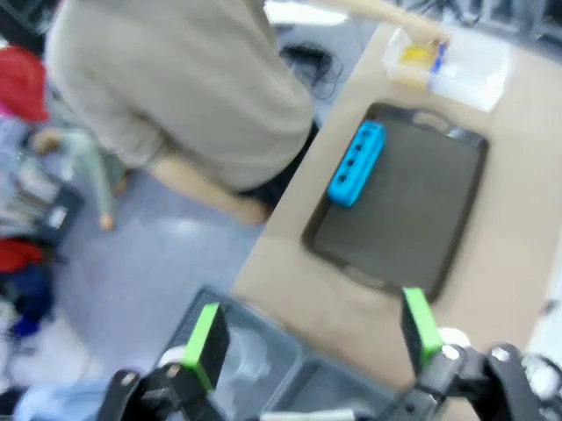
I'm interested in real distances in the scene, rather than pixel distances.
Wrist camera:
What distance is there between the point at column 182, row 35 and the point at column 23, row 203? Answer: 2.44 m
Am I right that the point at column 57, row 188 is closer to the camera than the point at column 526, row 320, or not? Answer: no
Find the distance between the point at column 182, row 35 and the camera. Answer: 0.42 m
